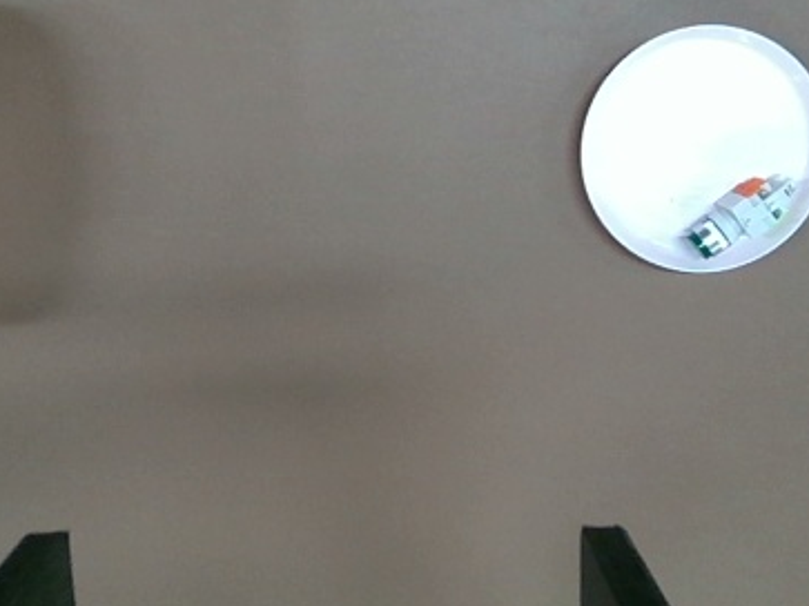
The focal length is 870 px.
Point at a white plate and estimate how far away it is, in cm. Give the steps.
Position in the image: (707, 110)
Edge pixels: (617, 238), (795, 60)
Size in pixels = √((795 - 617)² + (238 - 60)²) = 252 px
Actual size ≈ 18.5 cm
Depth = focal length × actual size / size in pixels = 870 × 18.5 / 252 = 63.9 cm
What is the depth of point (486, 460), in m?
0.704
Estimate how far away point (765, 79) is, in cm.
64.4
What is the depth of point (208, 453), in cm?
71.5
